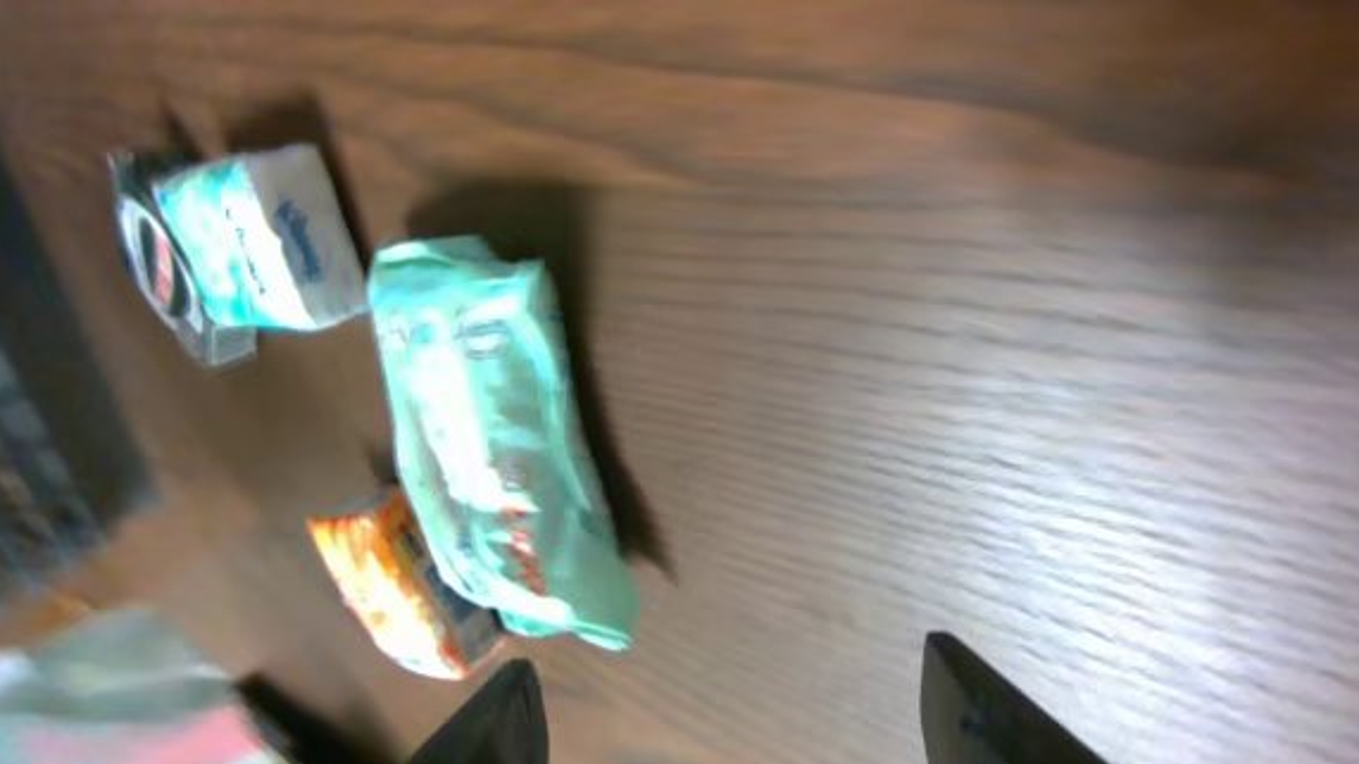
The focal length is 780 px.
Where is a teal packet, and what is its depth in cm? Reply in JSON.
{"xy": [496, 467], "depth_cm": 19.9}
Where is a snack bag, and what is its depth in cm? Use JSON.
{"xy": [434, 631], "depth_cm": 27.9}
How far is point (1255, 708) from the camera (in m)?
0.135
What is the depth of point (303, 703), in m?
0.564
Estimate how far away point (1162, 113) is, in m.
0.107
